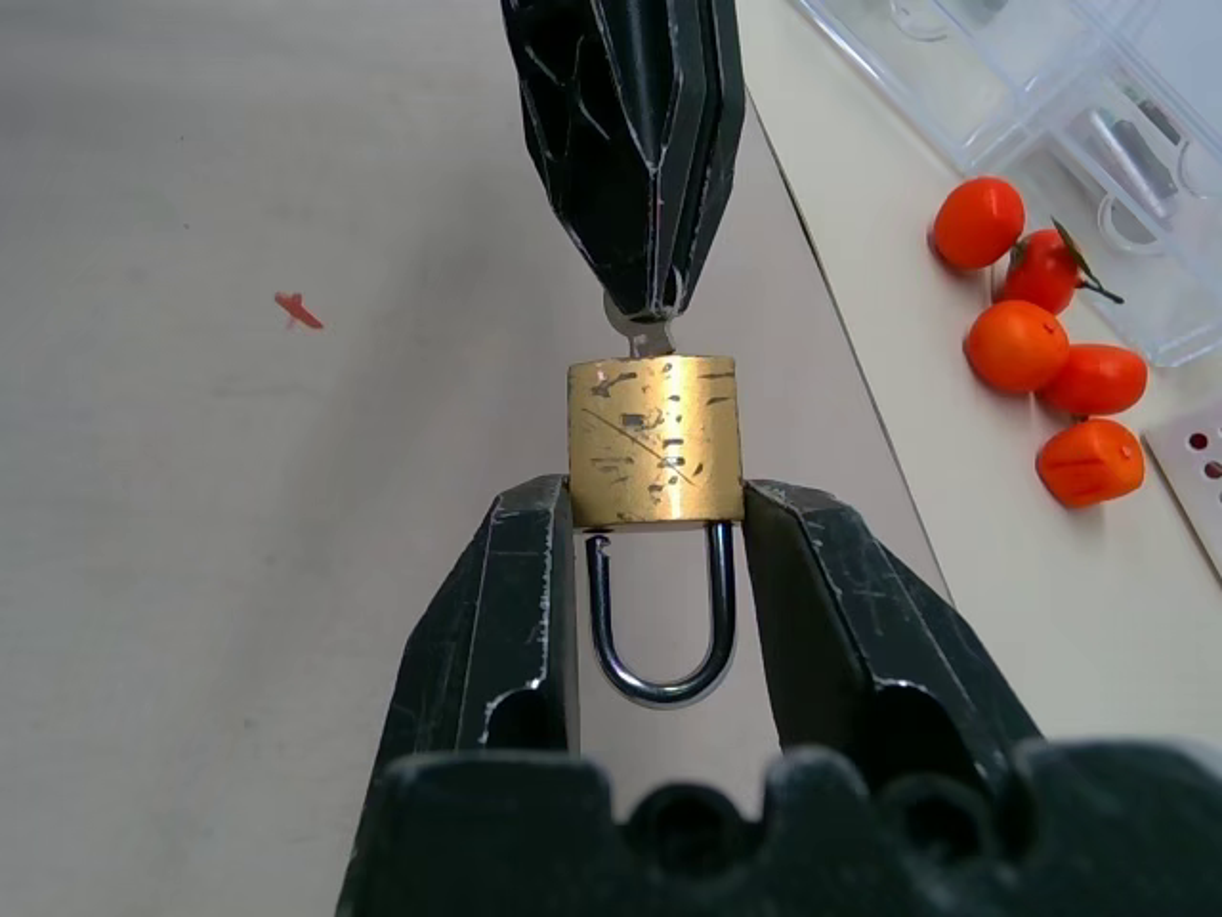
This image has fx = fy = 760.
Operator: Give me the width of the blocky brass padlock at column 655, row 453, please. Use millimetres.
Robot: Around 24 millimetres
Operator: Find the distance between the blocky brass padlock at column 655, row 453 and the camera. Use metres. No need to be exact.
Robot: Around 0.10 metres
